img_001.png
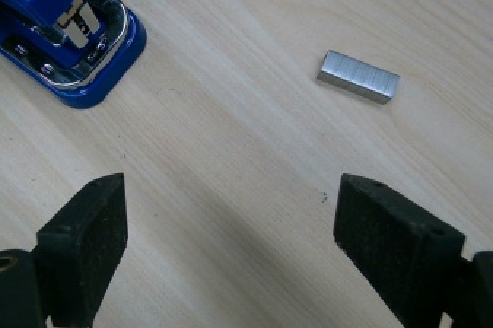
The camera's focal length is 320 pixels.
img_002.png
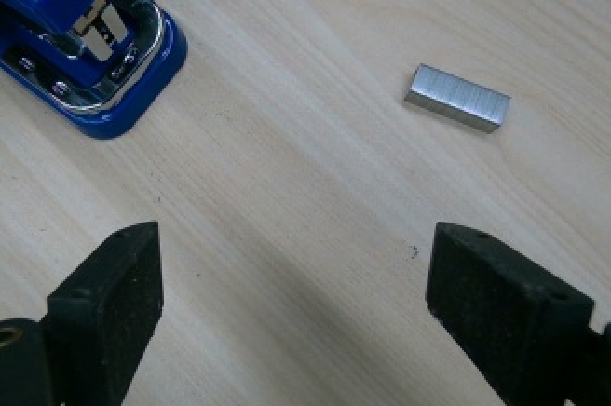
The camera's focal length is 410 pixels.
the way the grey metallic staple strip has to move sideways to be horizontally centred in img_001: left.
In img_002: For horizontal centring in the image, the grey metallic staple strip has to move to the left.
